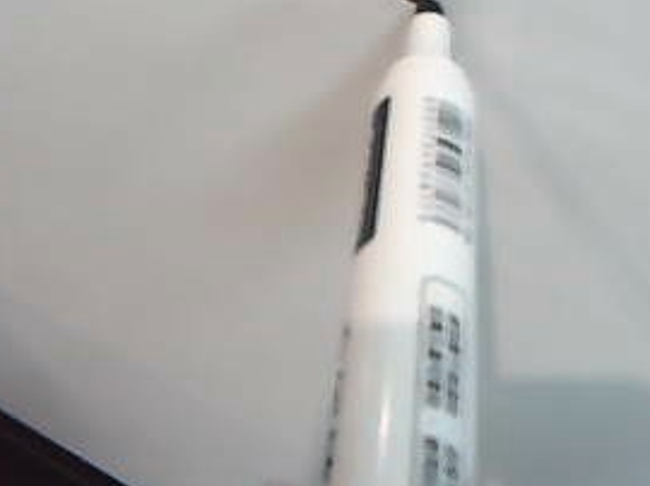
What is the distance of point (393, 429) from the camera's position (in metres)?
0.109

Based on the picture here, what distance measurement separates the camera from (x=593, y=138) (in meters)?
0.175

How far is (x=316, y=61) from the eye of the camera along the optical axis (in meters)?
0.203

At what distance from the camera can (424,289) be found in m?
0.123

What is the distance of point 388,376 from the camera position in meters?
0.114

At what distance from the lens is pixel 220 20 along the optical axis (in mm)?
213

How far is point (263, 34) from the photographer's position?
208 millimetres

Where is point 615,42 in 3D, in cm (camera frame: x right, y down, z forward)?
(4.4, -3.1, 16.3)

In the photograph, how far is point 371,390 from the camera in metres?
0.113

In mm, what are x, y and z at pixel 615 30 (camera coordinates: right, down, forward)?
(44, -32, 162)

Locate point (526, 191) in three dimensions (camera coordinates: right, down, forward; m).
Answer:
(0.035, -0.009, 0.190)

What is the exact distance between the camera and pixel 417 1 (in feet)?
0.590
